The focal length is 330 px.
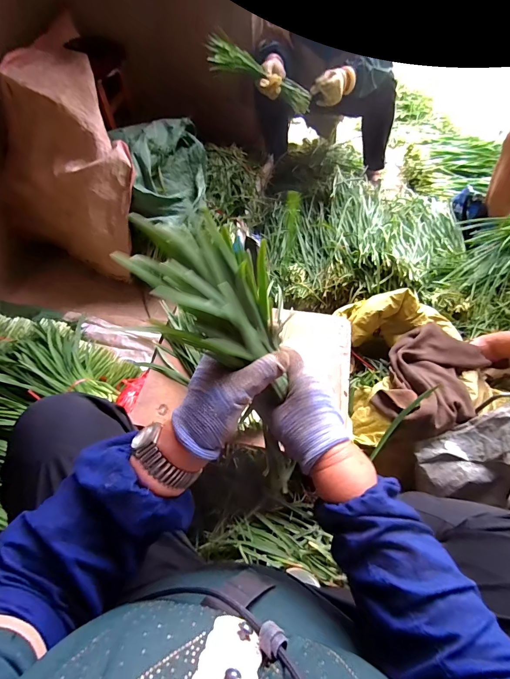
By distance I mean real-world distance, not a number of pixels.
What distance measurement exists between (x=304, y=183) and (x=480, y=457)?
1232 millimetres

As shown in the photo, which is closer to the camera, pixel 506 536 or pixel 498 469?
pixel 506 536

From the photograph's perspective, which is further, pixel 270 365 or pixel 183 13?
pixel 183 13

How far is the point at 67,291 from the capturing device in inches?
52.46

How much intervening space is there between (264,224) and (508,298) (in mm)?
866

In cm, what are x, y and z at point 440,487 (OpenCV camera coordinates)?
(35.5, 28.4, 62.6)

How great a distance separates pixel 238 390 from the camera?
302 mm

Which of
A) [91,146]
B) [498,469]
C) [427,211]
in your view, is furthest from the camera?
[427,211]

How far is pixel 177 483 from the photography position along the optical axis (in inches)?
12.39

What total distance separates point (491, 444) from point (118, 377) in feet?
2.712

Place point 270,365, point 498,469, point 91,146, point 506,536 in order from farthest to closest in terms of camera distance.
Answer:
point 91,146, point 498,469, point 506,536, point 270,365

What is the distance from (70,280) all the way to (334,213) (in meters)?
1.074

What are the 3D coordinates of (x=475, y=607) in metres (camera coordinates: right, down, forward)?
(0.186, 0.226, 0.276)

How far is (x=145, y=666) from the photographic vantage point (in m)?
0.201

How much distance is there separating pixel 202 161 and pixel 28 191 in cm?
60.6

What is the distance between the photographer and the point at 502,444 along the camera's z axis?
1.834 feet

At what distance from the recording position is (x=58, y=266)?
1.291 metres

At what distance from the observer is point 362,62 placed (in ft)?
3.663

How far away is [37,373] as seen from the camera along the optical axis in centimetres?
80.7

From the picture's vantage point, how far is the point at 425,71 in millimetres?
1953

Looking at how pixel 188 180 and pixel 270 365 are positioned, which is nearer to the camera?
pixel 270 365

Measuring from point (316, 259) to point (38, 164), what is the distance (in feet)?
3.219

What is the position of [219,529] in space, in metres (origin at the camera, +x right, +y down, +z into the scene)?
(-0.079, 0.417, 0.717)
